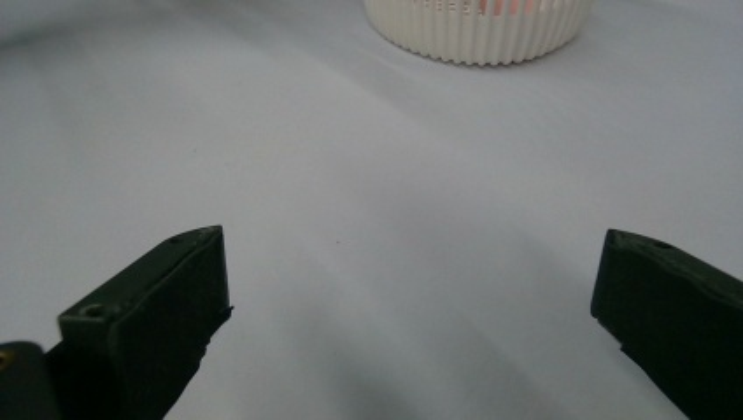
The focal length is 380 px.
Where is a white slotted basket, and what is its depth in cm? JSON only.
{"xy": [481, 32], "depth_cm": 20.5}
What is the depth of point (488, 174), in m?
0.17
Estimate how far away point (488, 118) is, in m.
0.20
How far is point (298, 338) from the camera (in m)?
0.13
